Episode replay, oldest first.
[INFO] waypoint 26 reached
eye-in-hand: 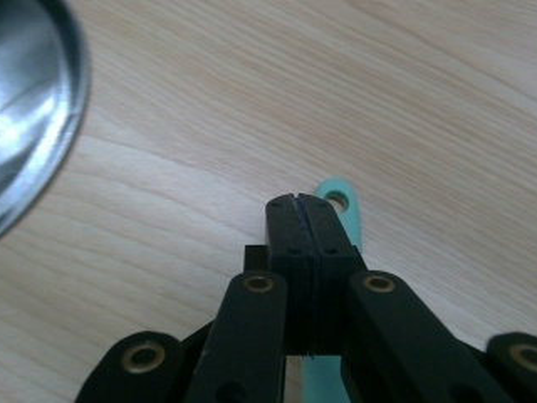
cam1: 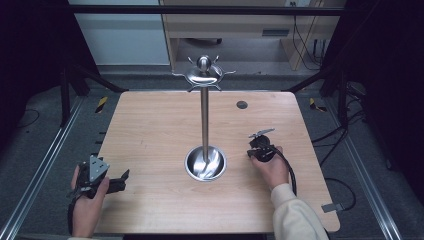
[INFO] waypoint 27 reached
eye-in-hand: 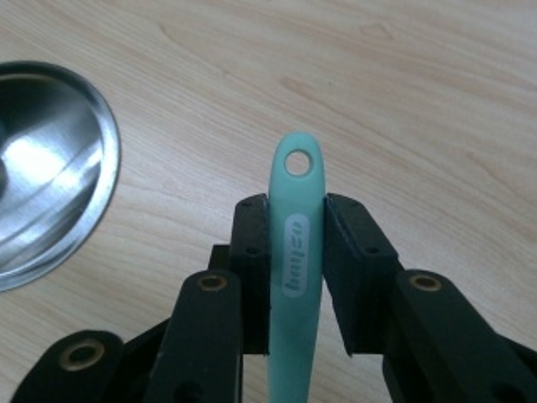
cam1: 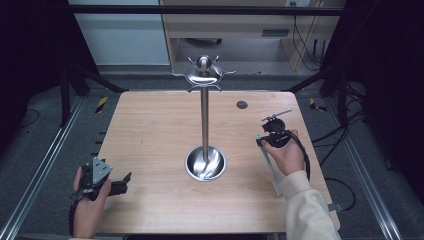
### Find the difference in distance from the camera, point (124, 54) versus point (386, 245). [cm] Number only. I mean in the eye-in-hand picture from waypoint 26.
2.4

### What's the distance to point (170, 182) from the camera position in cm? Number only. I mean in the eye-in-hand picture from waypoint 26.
12.5

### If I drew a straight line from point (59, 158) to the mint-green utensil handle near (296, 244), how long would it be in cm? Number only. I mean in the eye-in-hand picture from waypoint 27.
18.0

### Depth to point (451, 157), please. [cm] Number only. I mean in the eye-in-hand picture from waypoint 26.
12.6

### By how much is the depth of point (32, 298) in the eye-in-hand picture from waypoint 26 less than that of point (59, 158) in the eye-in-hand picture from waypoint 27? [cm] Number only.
10.2

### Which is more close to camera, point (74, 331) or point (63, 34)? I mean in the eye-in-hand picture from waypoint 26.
point (74, 331)

